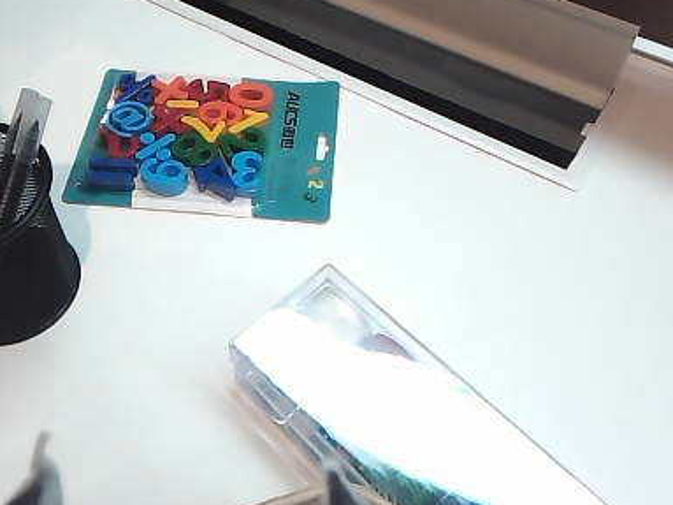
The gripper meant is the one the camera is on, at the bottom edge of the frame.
Find: distance between gripper tips and the pen container at pixel x=2, y=282. Measured from the fingertips, the pen container at pixel x=2, y=282 is 35cm away.
